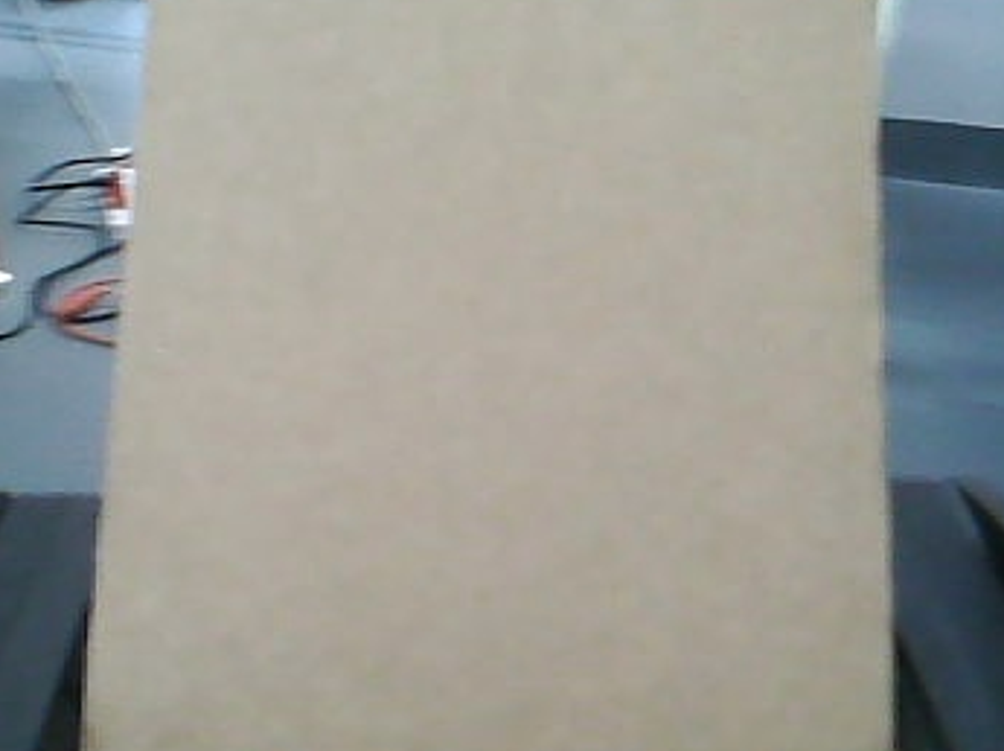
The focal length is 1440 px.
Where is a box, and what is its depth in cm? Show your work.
Pixel: (504, 269)
Edge pixels: (138, 235), (880, 235)
Size in the image = 880 - 138 = 742 px
Actual size ≈ 4.3 cm
Distance = focal length × actual size / size in the image = 1440 × 4.3 / 742 = 8.3 cm
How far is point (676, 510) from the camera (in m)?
0.081
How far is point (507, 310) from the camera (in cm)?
8.2
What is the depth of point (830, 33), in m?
0.086
